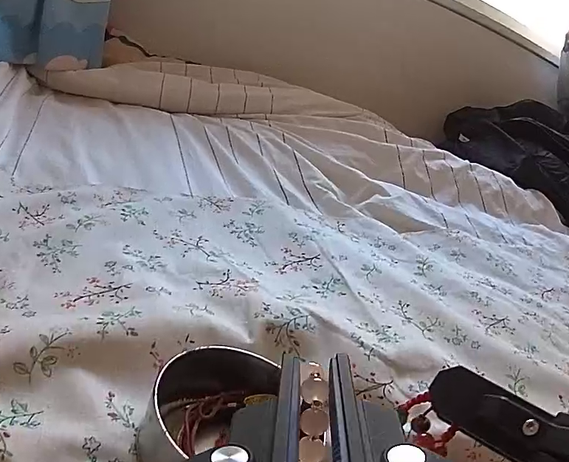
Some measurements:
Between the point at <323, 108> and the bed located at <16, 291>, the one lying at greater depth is the point at <323, 108>.
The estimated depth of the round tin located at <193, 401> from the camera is 10.0 inches.
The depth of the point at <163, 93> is 32.2 inches.
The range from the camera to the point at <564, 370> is 14.9 inches.
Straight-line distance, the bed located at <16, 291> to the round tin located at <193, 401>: 6.8 inches.
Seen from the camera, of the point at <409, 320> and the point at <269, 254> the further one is the point at <269, 254>.
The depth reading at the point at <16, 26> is 27.2 inches.
